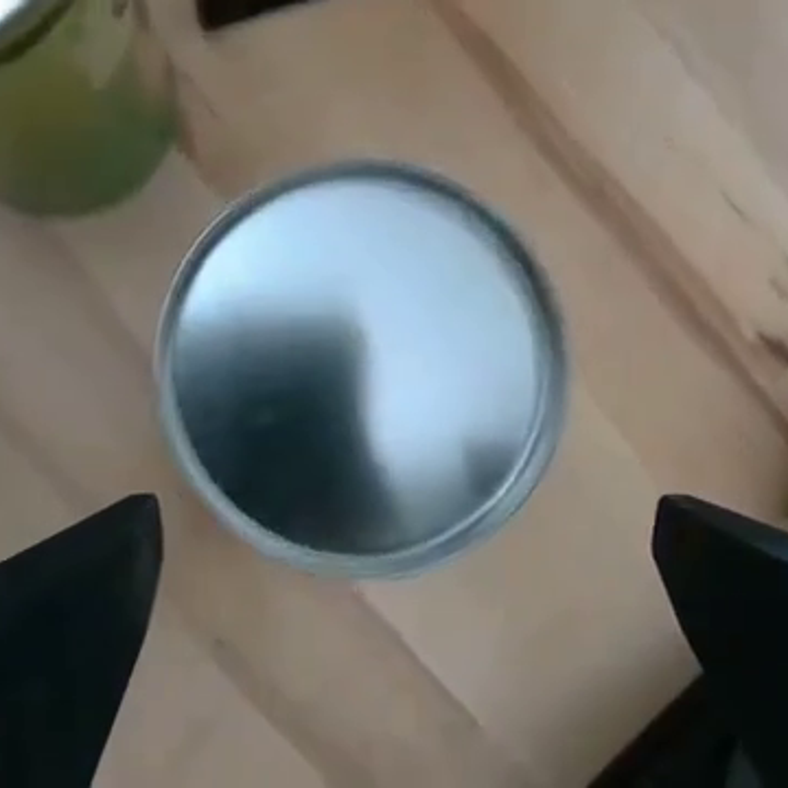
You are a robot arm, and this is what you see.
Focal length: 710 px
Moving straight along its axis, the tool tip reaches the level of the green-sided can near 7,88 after thirty-six millimetres.
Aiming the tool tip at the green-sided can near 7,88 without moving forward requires seventy millimetres left and sixty-three millimetres up.
